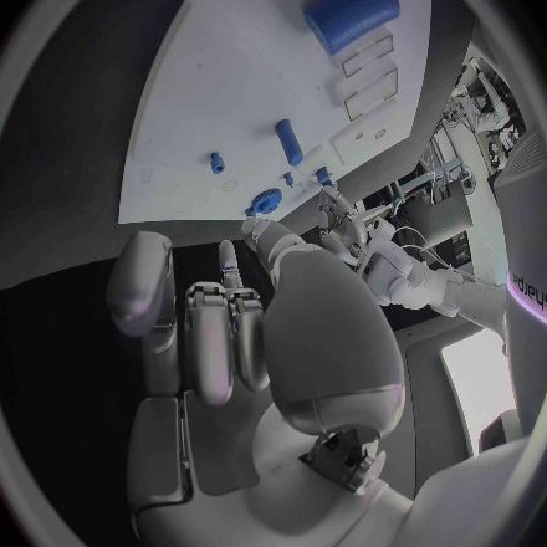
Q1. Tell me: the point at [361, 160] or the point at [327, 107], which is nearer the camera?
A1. The point at [327, 107]

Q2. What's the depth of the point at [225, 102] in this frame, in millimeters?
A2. 98 mm

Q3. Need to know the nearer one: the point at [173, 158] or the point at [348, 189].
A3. The point at [173, 158]

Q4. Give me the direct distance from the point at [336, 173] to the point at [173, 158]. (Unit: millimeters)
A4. 307 mm

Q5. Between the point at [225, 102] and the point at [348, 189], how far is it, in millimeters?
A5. 469 mm

